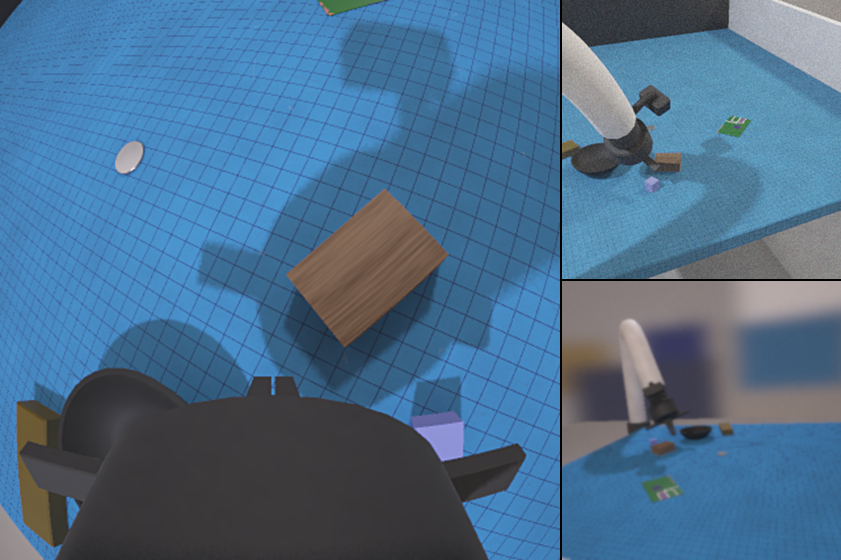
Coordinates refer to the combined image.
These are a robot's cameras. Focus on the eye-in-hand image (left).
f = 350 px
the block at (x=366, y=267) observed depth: 5 inches
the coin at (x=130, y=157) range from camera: 7 inches
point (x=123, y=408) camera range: 6 inches
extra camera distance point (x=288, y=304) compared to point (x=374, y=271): 1 inch
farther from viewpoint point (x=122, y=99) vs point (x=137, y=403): point (x=122, y=99)
